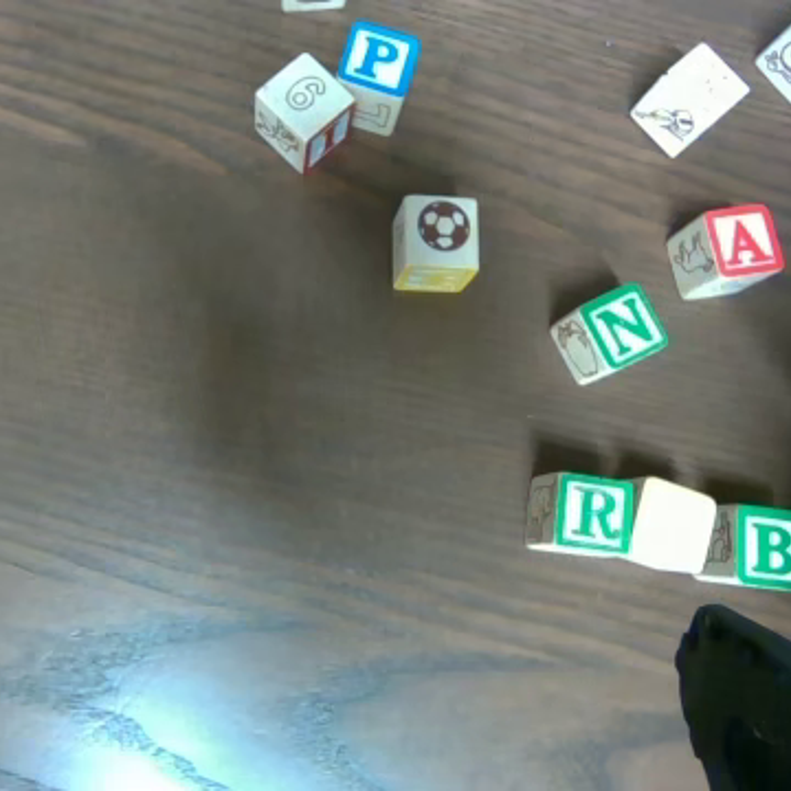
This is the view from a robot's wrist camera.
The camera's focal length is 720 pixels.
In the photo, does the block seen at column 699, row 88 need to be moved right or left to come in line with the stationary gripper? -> Left
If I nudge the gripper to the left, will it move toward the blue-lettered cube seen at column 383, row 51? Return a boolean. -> False
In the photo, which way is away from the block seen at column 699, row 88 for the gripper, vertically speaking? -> Down
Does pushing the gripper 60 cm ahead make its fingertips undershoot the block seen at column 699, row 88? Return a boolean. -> False
